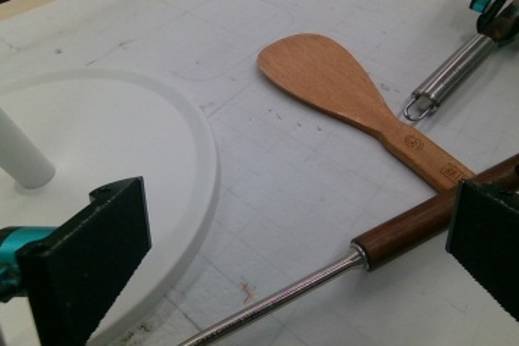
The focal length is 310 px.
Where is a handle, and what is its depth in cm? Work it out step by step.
Pixel: (433, 90)
Endpoints: (438, 67), (456, 86)
Size in pixels = √((456 − 438)² + (86 − 67)²) = 26 px
Real size ≈ 2.0 cm
Depth = focal length × real size / size in pixels = 310 × 2.0 / 26 = 23.8 cm
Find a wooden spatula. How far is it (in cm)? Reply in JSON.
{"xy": [306, 62], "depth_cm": 25.6}
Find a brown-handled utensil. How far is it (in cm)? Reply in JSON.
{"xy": [400, 234], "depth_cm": 14.9}
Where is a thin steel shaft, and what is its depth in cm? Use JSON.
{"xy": [352, 261], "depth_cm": 14.5}
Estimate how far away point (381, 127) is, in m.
0.21
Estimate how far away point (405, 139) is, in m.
0.20
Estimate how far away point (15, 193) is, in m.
0.17
